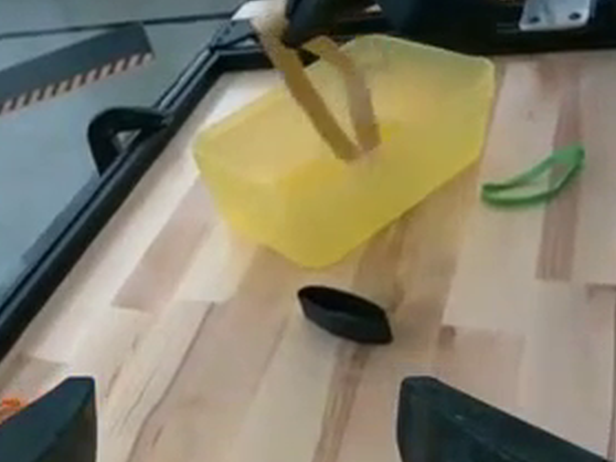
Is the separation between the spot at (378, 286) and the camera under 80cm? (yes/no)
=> Yes
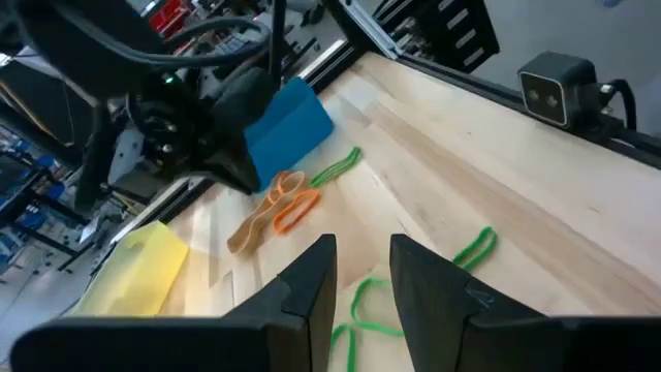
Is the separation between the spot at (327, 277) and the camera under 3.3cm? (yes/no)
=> No
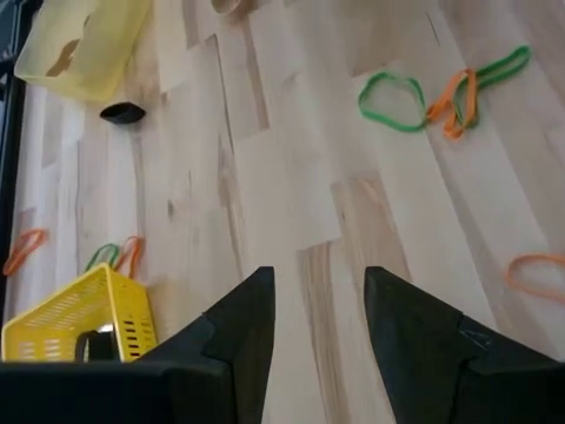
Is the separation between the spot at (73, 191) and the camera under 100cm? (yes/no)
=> Yes
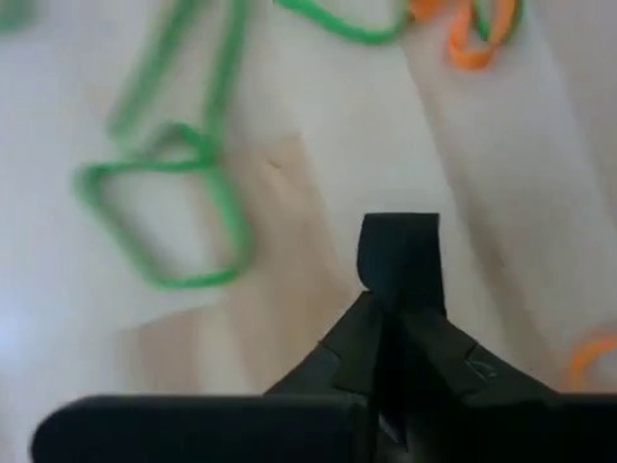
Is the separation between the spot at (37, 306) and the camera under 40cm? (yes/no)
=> Yes
